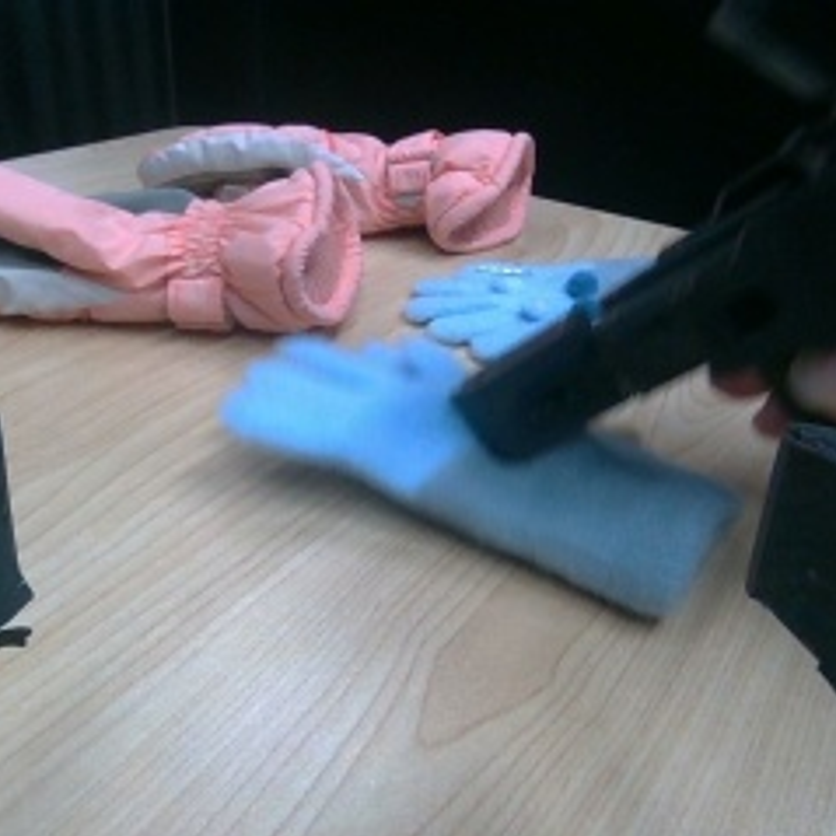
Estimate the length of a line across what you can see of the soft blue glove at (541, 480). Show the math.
Physical size ≈ 12.7 cm
Endpoints: (267, 360), (706, 553)
Apparent size = √((706 − 267)² + (553 − 360)²) = 480 px
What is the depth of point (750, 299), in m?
0.15
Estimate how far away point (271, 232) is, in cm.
26.6
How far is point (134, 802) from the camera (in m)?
0.13
